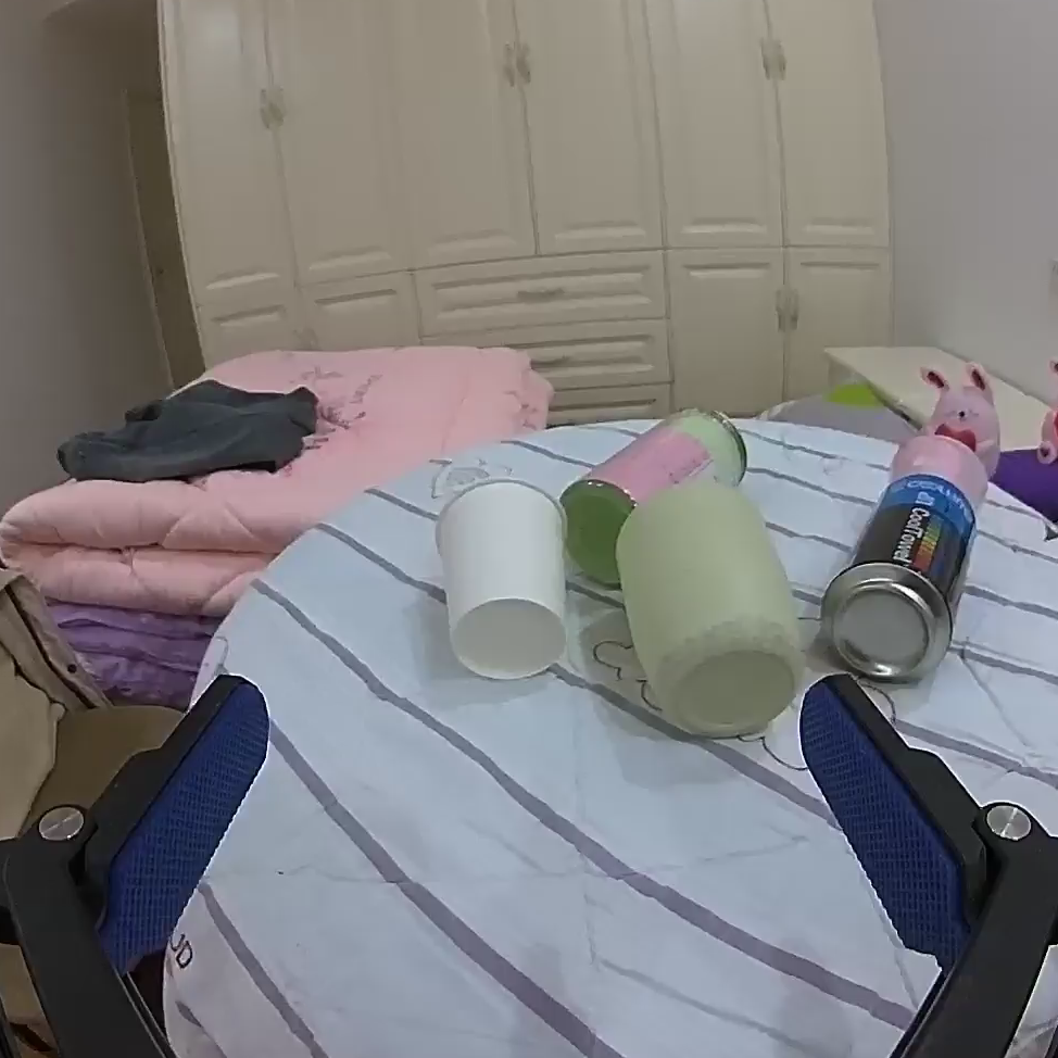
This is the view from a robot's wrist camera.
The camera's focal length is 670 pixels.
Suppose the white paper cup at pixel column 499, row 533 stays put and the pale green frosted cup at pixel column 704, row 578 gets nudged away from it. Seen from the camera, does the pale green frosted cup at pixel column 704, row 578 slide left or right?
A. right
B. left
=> A. right
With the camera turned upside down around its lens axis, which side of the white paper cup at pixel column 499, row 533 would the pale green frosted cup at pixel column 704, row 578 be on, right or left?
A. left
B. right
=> A. left
